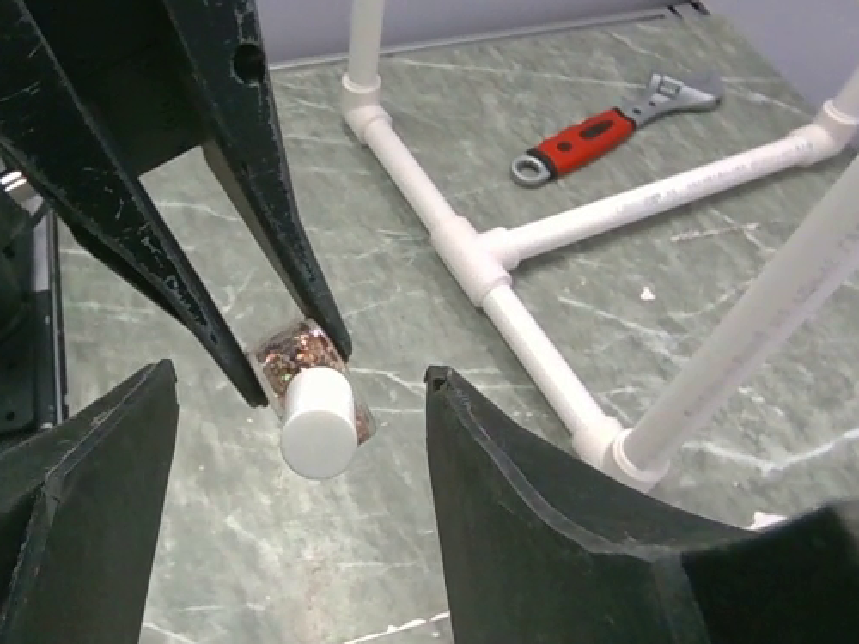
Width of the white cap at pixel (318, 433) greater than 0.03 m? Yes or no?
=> no
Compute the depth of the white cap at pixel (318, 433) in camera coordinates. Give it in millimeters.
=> 156 mm
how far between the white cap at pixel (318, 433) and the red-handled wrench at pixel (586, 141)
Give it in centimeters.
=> 56.7 cm
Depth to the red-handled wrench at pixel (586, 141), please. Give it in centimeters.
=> 65.0 cm
